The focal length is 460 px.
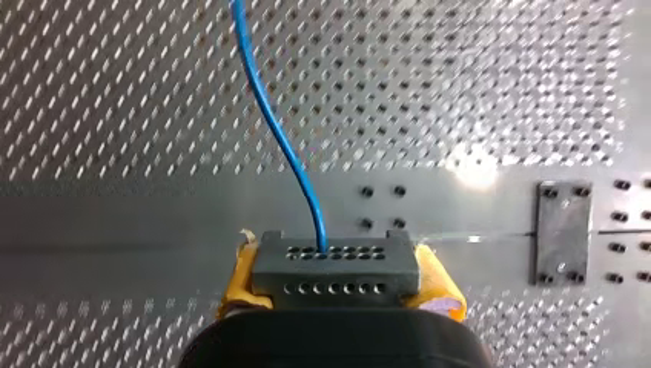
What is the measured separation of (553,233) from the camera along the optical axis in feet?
1.431

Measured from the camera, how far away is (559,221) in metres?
0.435

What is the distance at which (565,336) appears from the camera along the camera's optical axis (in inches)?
17.97

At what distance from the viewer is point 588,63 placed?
42.0 cm

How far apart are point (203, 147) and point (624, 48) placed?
39.1 centimetres

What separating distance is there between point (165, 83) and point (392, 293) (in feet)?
1.179

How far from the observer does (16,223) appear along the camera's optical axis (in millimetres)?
419

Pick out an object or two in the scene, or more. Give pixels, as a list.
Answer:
- grey connector [335, 259]
- blue cable [277, 131]

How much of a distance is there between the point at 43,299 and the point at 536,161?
47.4cm

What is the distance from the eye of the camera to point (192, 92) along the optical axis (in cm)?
40.9

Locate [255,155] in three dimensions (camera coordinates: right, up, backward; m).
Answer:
(-0.065, 0.038, -0.420)

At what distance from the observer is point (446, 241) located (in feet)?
1.437

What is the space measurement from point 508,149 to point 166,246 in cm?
32.9

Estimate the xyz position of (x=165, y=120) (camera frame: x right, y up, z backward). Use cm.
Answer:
(-14.4, 6.8, -41.2)

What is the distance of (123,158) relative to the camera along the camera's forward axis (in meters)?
0.415

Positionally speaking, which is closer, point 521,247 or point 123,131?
point 123,131
